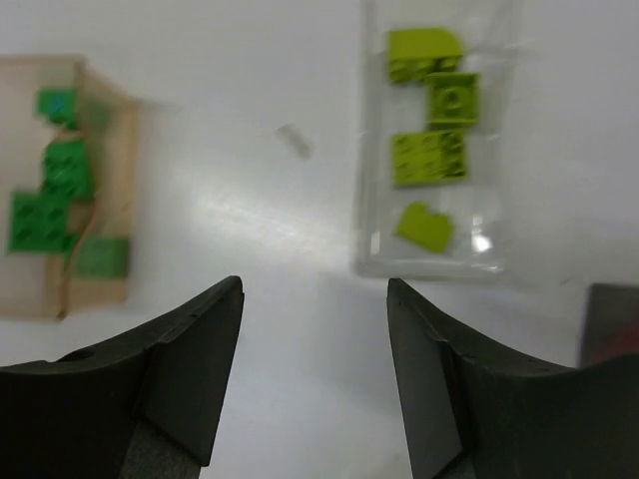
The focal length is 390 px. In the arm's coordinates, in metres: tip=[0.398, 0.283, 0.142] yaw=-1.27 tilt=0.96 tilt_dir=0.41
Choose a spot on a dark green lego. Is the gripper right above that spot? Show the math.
Dark green lego: at (38, 215)
Spot straight below the gripper: (348, 278)
Offset right in the picture ≈ -0.202 m
Offset up in the picture ≈ 0.041 m
Picture right, in the arm's axes = (cos(yaw), sin(yaw)) = (cos(-1.27), sin(-1.27)) = (0.296, -0.955)
Picture up, in the arm's axes = (-sin(yaw), cos(yaw)) = (0.955, 0.296)
Move = offset right × picture right + offset up × picture up = -0.202 × (0.296, -0.955) + 0.041 × (0.955, 0.296) = (-0.021, 0.205) m
Target = tip + move = (0.398, 0.283) + (-0.021, 0.205) = (0.377, 0.488) m
Length of the move = √((-0.021)² + 0.205²) = 0.206 m
Lined up (within 0.02 m)? 0.206 ≥ 0.02, so no
